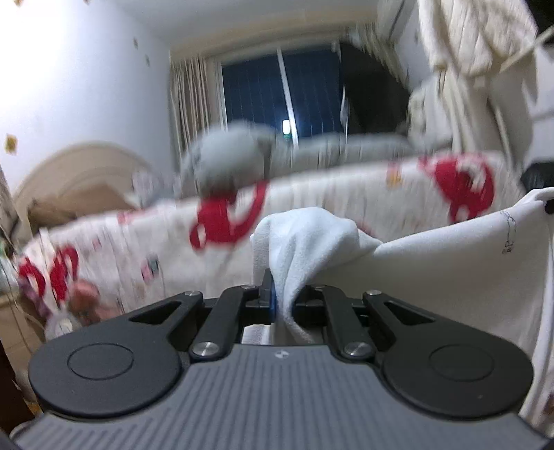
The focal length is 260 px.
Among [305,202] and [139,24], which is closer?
[305,202]

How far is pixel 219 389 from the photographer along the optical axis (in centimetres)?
4.8

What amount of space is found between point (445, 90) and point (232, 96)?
2.343 metres

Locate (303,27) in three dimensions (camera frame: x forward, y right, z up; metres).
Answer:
(2.231, 0.241, 2.049)

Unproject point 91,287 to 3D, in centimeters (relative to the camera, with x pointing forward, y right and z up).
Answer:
(60.5, -56.3, -20.4)

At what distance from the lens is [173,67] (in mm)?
2291

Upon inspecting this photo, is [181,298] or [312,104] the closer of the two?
[181,298]

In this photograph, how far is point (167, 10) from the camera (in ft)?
5.456

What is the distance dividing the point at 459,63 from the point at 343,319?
111.4 cm

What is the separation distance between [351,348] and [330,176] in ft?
1.859

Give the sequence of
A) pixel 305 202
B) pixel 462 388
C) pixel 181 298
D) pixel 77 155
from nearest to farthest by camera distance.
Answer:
pixel 462 388 → pixel 181 298 → pixel 305 202 → pixel 77 155

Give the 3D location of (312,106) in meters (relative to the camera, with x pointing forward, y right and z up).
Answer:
(2.617, 0.343, 1.213)

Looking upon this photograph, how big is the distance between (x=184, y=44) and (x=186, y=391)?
121.61 inches

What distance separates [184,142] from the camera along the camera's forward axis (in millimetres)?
2245

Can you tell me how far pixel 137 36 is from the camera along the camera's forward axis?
64.25 inches

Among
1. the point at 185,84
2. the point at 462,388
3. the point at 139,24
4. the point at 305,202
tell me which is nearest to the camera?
the point at 462,388

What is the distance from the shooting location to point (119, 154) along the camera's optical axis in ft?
4.507

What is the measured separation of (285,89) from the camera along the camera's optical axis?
2614 millimetres

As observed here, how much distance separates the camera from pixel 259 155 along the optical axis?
682 millimetres

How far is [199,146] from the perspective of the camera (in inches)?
26.77

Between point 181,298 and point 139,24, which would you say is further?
point 139,24

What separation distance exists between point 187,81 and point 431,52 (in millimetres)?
2379

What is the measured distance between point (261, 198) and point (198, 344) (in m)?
0.555
